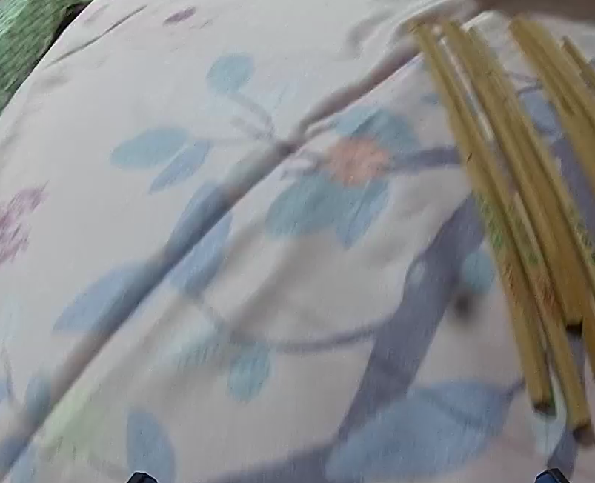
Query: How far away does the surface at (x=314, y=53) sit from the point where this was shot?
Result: Around 23.8 centimetres.
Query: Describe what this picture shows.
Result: Several thin yellowish-brown sticks lie at the right on a wrinkled pale cloth printed with flowers, leaves and branches, with a bit of green material in the top left corner.
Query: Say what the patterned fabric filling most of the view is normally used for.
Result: covering a surface, such as a bed or table
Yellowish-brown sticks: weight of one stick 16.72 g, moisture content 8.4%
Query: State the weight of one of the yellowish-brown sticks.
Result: 16.72 g
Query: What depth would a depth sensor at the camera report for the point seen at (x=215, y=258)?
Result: 17.2 centimetres from the camera.
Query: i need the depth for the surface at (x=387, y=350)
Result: 13.8 centimetres or so.
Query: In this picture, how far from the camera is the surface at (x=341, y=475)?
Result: 11.9 centimetres from the camera.
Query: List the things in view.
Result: yellowish-brown sticks, floral cloth, green material, dark gripper tips
